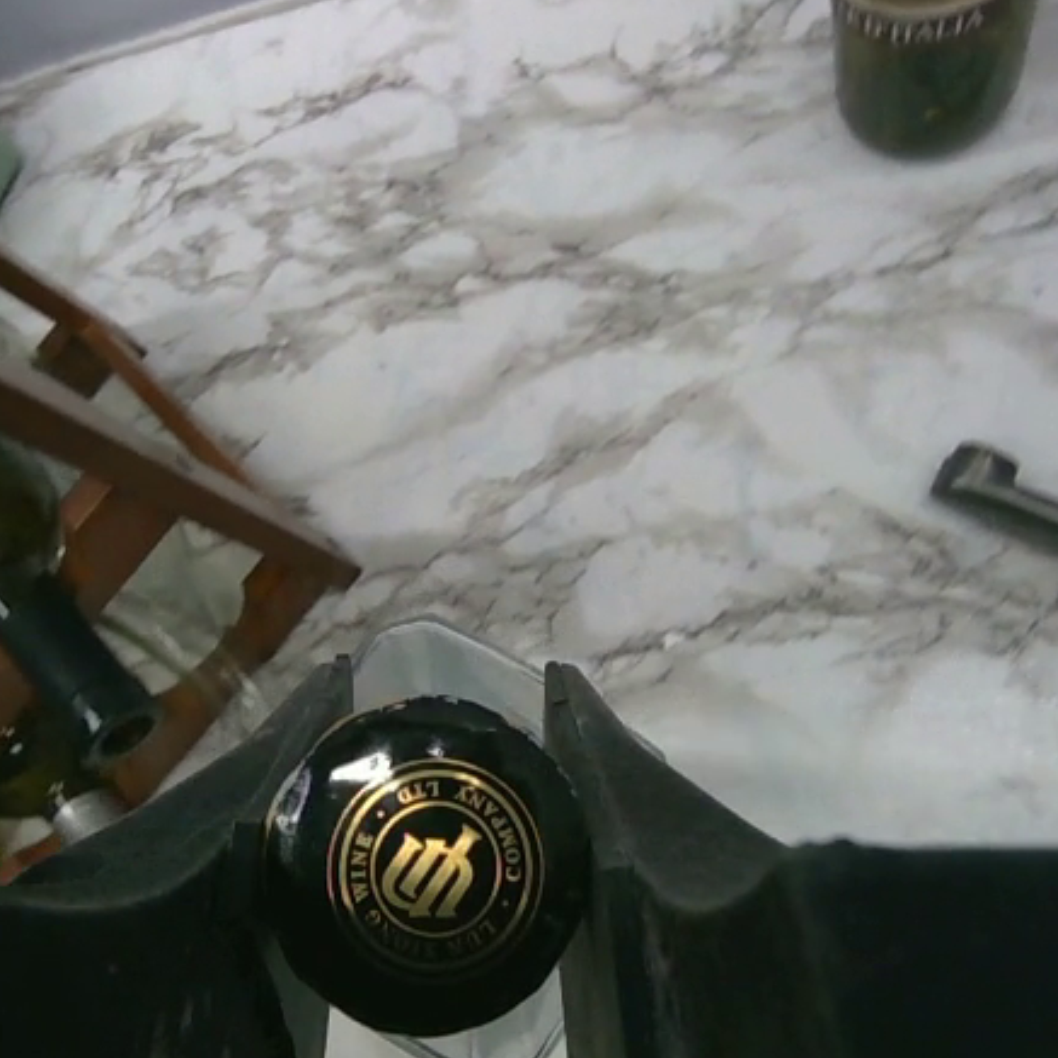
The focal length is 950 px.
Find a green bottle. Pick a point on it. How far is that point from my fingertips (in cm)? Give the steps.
Where the fingertips would meet: at (456, 688), depth ≈ 14.9 cm
Green bottle: at (930, 47), depth ≈ 34.6 cm
Forward = object depth - fingertip depth = 34.6 - 14.9 = 19.7 cm
Right of the fingertips ≈ 16.7 cm
Down from the fingertips ≈ -21.0 cm
Total distance = √(forward² + right² + down²) = √(19.7² + 16.7² + (-21.0)²) = 33.3 cm
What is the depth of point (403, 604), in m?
0.444
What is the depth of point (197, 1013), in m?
0.070
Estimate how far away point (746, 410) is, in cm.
40.9
